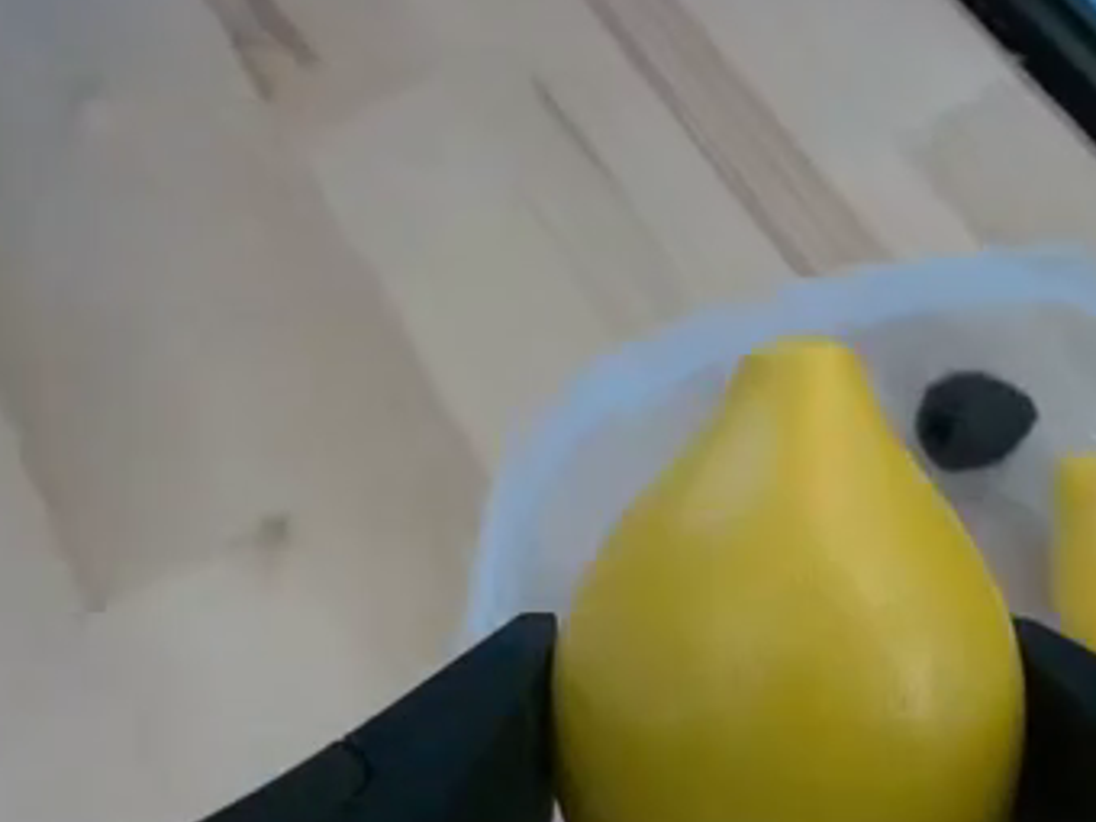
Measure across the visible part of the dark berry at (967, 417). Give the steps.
True size ≈ 2.4 cm
Edge pixels: (934, 384), (1006, 457)
Size in the image = √((1006 − 934)² + (457 − 384)²) = 103 px
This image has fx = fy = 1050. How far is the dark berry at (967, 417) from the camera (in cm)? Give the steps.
Distance from the camera = focal length × true size / size in the image = 1050 × 2.4 / 103 = 24.5 cm
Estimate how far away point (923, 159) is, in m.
0.292
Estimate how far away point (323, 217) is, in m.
0.286
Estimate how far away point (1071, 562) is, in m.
0.217
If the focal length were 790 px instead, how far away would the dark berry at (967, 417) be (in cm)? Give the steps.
Distance from the camera = focal length × true size / size in the image = 790 × 2.4 / 103 = 18.4 cm
